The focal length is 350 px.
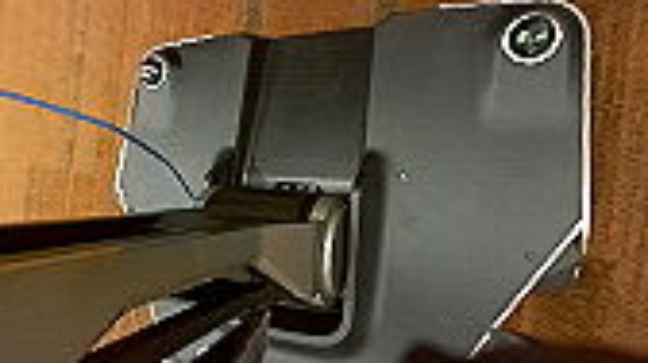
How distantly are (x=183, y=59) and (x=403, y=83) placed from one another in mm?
358

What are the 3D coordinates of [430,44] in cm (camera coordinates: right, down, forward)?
(12.7, -16.3, 41.3)

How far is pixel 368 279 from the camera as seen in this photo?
38.7 cm

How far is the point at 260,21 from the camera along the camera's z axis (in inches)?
31.95

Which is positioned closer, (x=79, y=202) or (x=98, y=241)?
(x=98, y=241)

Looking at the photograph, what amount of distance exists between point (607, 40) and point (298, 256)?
0.638 meters

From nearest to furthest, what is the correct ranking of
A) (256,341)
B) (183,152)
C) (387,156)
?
(256,341)
(387,156)
(183,152)

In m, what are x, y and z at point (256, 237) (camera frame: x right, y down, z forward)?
(-0.049, 0.041, 0.257)

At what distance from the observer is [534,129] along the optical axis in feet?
1.189

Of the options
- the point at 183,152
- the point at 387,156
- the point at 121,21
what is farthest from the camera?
the point at 121,21

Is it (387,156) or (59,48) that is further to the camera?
(59,48)

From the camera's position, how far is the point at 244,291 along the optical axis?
27.1 cm

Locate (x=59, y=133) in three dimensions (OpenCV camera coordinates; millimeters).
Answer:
(-854, -157, 1128)

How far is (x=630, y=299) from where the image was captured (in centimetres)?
57.0

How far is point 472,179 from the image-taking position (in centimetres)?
37.7

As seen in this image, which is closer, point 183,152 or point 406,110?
point 406,110

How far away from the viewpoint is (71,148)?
3.619 feet

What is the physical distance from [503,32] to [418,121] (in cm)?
12.7

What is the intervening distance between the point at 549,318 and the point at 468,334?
37.0 cm

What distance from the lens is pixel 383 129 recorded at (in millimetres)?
417

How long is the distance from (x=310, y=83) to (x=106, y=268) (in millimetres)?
407

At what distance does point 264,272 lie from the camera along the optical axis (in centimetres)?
27.4
